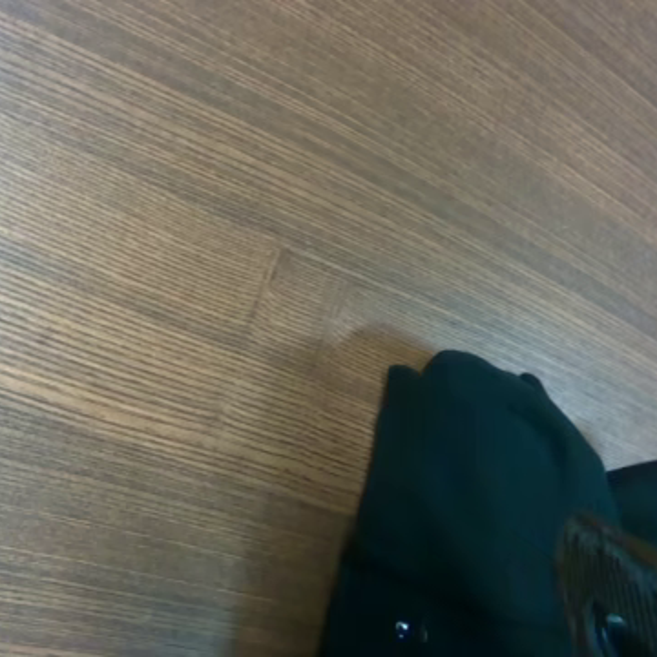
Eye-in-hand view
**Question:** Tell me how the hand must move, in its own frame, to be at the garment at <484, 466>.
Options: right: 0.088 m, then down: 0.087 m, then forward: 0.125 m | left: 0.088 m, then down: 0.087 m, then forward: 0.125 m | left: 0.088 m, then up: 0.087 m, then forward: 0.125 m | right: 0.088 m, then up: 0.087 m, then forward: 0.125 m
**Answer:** right: 0.088 m, then down: 0.087 m, then forward: 0.125 m

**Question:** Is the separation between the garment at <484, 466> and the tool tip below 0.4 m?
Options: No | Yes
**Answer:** Yes

